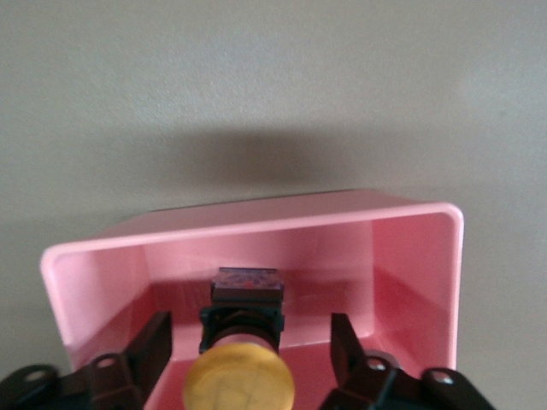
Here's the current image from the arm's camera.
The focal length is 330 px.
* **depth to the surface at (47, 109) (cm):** 16.3
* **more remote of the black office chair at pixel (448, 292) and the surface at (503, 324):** No black office chair visible.
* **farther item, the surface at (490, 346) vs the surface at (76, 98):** surface at (490, 346)
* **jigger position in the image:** Not visible.
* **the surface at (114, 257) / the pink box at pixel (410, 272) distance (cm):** 13.8
